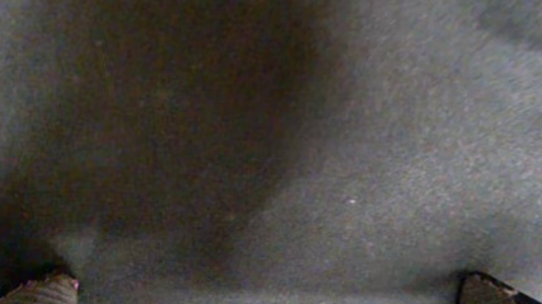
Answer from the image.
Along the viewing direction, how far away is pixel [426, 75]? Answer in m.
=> Roughly 0.084 m.
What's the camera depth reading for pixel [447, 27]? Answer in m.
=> Somewhere near 0.082 m.
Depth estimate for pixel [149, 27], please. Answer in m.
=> I'd say 0.080 m.
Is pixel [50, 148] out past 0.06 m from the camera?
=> yep
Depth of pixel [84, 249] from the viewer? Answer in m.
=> Pixel [84, 249] sits about 0.095 m away.
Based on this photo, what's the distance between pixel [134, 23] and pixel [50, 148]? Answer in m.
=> ~0.033 m
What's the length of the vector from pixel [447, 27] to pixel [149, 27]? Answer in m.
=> roughly 0.059 m
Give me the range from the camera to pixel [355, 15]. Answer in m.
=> Depth: 0.080 m.
